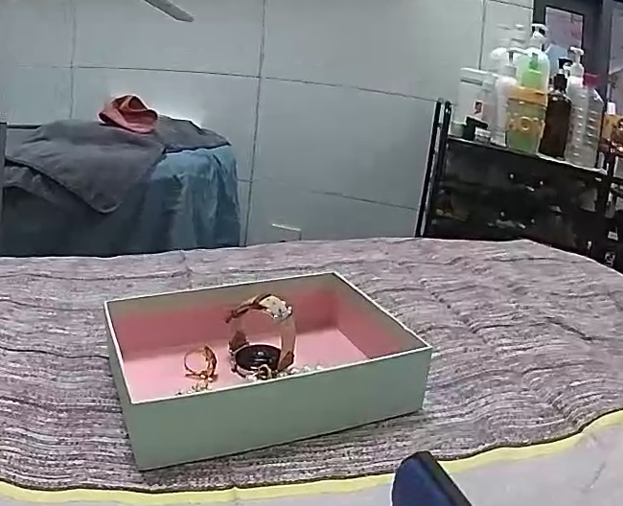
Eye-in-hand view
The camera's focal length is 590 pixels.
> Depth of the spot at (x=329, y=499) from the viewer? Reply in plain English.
The depth of the spot at (x=329, y=499) is 30.6 cm.
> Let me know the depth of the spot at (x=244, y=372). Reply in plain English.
From the lens, the spot at (x=244, y=372) is about 43.0 cm away.
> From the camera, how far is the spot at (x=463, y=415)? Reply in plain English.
Looking through the camera, the spot at (x=463, y=415) is about 39.5 cm away.
